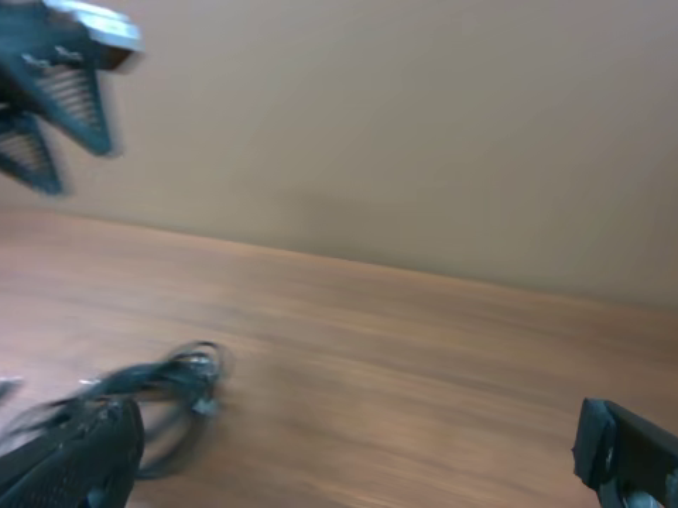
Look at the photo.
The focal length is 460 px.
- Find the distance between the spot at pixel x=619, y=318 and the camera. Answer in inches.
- 20.8 inches
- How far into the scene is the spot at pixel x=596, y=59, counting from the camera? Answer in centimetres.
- 49.0 centimetres
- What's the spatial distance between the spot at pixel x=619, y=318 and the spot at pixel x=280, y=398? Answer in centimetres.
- 41.3 centimetres
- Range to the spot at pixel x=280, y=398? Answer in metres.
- 0.396 metres
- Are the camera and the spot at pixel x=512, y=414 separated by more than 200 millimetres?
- yep
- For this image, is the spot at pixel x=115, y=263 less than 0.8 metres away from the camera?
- yep
